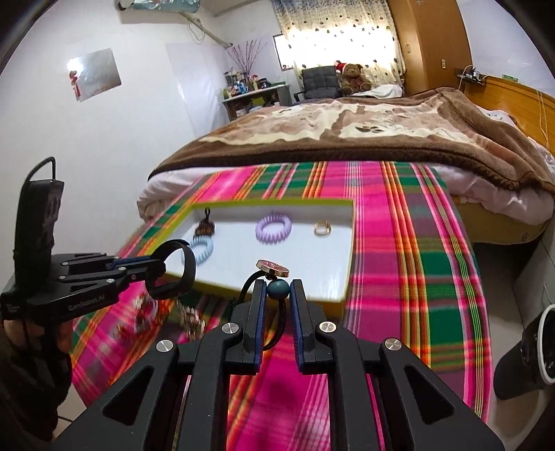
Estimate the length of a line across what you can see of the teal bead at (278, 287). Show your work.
True size ≈ 1.2 cm
Edge pixels: (278, 279), (278, 300)
Apparent size = 300 − 279 = 21 px
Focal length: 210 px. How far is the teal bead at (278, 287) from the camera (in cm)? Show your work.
Depth = focal length × true size ÷ apparent size = 210 × 1.2 ÷ 21 = 12.0 cm
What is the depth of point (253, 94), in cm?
217.5
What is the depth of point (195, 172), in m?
0.708
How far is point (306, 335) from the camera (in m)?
0.072
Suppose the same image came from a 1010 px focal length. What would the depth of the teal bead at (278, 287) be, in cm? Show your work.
Depth = focal length × true size ÷ apparent size = 1010 × 1.2 ÷ 21 = 57.7 cm
